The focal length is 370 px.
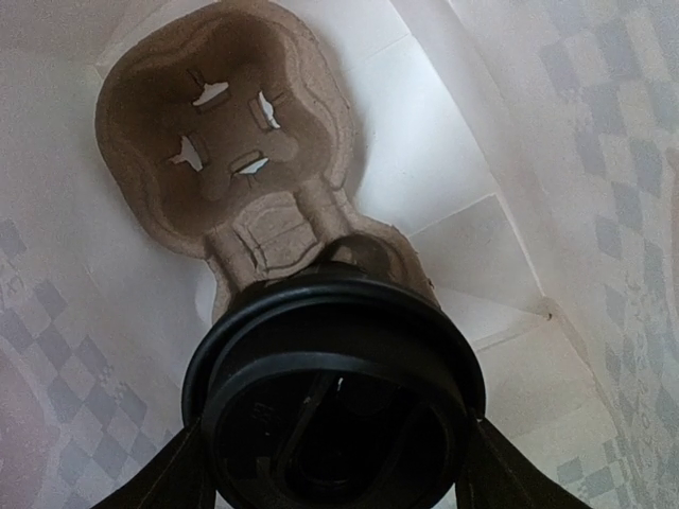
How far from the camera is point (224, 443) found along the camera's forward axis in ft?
0.255

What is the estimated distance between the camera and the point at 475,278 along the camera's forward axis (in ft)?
0.740

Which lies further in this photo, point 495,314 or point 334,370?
point 495,314

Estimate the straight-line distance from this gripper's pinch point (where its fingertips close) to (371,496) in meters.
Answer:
0.020

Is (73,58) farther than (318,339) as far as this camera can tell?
Yes

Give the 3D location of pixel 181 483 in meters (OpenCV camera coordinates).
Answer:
(-0.034, 0.053, 0.068)

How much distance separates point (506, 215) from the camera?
0.715 feet

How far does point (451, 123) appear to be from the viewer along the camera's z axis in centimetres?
20.0

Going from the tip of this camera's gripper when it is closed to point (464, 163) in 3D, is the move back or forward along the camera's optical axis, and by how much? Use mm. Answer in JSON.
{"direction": "forward", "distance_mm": 113}

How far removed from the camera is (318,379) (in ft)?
0.254

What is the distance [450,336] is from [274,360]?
0.045 m

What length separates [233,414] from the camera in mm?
77

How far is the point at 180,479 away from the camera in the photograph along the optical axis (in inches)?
2.64

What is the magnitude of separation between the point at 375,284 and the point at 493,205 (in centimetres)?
16.4

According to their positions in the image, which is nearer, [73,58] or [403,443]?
[403,443]

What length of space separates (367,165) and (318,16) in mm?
92

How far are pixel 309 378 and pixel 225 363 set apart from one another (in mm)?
20

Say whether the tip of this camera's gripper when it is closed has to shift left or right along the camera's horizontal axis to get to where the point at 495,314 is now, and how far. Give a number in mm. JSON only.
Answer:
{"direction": "right", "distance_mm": 113}

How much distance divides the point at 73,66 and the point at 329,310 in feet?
0.683

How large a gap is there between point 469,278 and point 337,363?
177 mm

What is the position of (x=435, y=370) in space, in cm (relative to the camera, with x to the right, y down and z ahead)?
(2.4, 2.7, 7.7)

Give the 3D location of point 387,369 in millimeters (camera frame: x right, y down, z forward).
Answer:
(12, 24, 72)

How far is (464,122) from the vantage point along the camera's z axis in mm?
201

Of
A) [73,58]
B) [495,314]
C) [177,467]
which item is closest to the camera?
[177,467]

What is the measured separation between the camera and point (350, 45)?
18.3 cm

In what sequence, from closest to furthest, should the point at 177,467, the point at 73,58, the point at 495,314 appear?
the point at 177,467 < the point at 73,58 < the point at 495,314

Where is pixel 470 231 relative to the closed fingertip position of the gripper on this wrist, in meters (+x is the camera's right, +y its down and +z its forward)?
(0.086, -0.065, 0.124)
